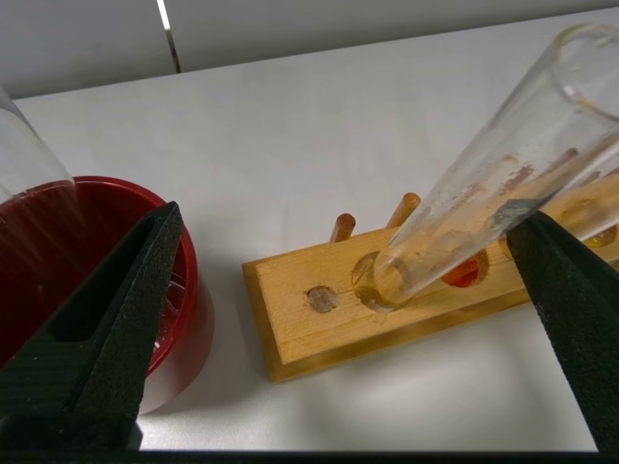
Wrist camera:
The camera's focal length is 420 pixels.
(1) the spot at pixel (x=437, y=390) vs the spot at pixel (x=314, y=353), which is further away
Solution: The spot at pixel (x=437, y=390), it's more distant.
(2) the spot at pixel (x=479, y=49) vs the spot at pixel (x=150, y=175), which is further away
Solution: The spot at pixel (x=479, y=49), it's more distant.
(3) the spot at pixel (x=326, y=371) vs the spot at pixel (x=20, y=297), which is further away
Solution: The spot at pixel (x=326, y=371), it's more distant.
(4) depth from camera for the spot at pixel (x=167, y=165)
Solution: I'd say 26.2 centimeters.
